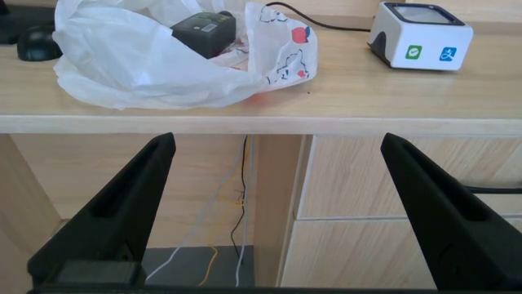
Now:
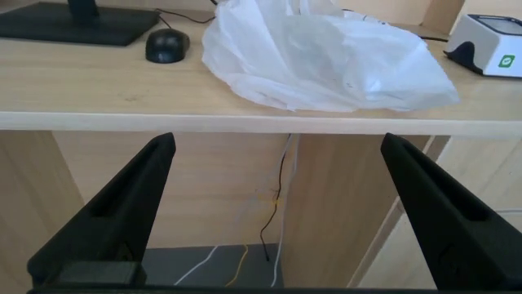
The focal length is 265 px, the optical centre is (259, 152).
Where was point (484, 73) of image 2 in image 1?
[392, 65]
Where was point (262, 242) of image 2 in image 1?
[233, 244]
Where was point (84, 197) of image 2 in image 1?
[51, 196]
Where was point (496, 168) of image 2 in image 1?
hidden
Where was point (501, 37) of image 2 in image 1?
[403, 26]
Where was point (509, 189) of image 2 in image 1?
hidden
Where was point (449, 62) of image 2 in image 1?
[369, 55]
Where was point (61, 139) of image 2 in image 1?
[21, 142]
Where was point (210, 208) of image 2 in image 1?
[176, 209]
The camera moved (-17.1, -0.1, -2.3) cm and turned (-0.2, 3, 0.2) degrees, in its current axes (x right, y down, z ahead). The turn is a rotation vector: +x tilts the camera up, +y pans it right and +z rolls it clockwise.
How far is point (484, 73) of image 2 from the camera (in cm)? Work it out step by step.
Match in image 1: (392, 65)
Lens distortion: too large to triangulate
Estimated depth ≈ 37.6 cm
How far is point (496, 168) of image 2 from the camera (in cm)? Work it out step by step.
Match in image 1: hidden, so can't triangulate
Estimated depth ≈ 34.7 cm
